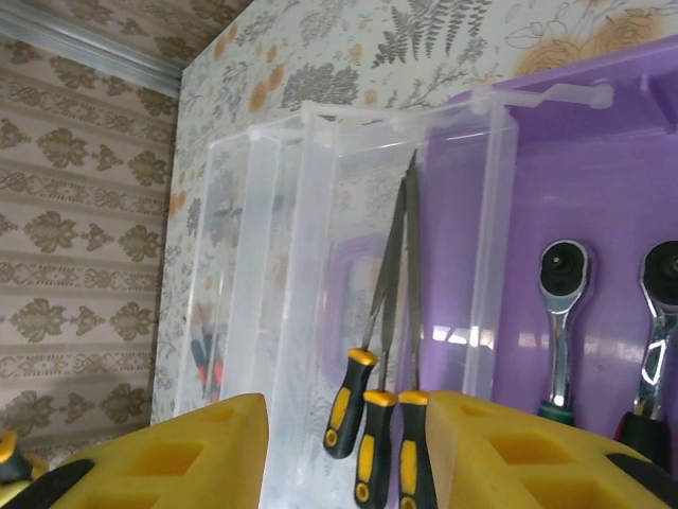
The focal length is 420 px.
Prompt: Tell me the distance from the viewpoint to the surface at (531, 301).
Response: 24.2 cm.

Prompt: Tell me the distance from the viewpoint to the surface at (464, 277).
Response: 19.5 cm.

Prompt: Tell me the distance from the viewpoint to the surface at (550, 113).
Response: 20.0 cm.

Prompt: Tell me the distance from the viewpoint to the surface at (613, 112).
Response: 19.4 cm.

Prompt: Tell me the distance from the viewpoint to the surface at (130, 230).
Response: 74.3 cm.

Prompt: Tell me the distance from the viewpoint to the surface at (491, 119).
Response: 17.4 cm.

